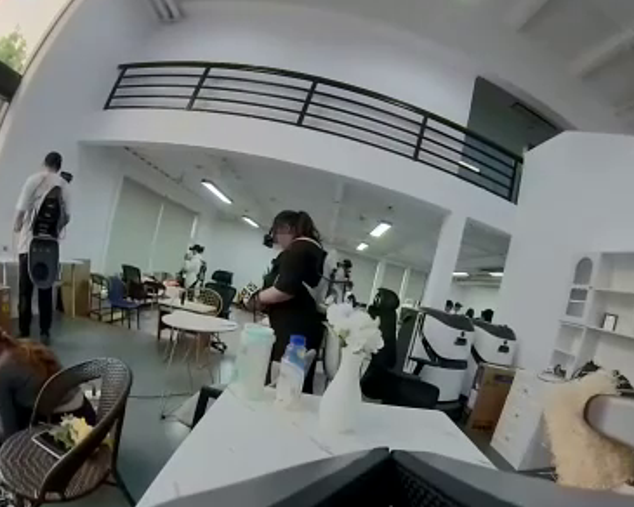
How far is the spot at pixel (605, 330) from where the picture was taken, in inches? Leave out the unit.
47.3
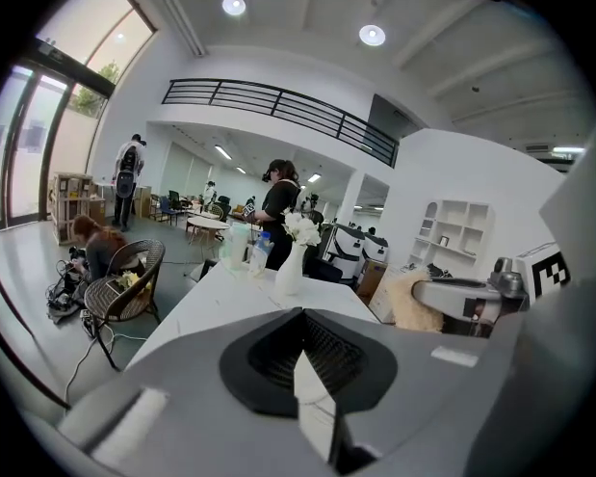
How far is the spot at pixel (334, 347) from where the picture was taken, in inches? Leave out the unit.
2.6
